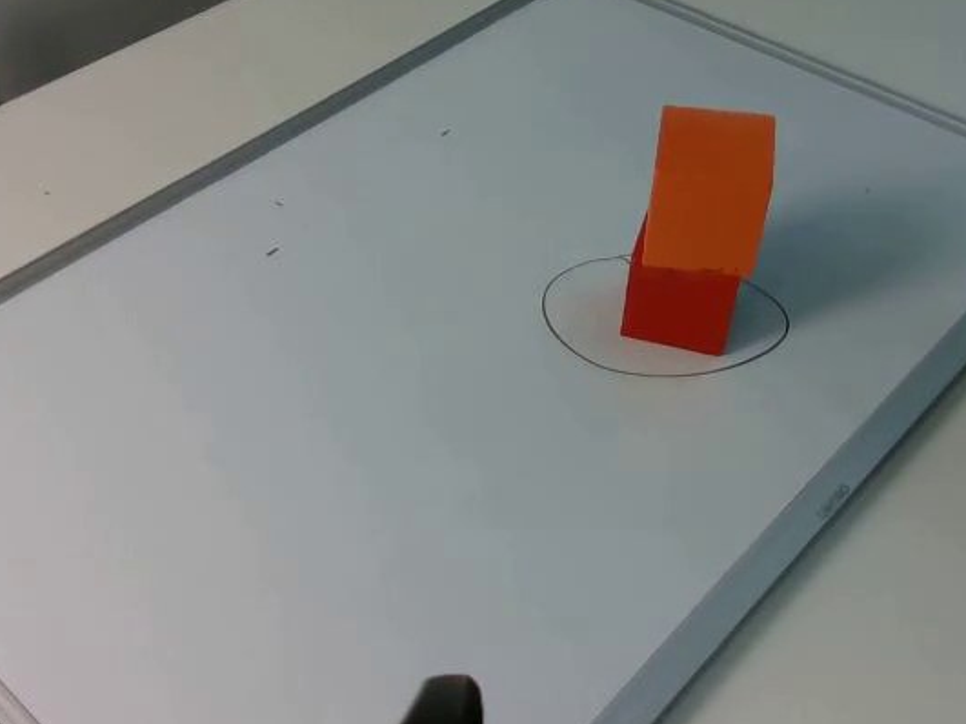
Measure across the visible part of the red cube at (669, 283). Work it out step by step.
Physical span ≈ 5.0 cm
Edges: (627, 274), (736, 298)
Span in pixels = √((736 − 627)² + (298 − 274)²) = 112 px
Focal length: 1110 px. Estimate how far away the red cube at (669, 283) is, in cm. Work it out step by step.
Distance from the camera = focal length × physical span / span in pixels = 1110 × 5.0 / 112 = 49.6 cm
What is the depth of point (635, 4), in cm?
75.0
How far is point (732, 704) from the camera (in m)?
0.416
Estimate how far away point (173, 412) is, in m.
0.507
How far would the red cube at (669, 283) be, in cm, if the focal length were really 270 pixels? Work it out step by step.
Distance from the camera = focal length × physical span / span in pixels = 270 × 5.0 / 112 = 12.1 cm
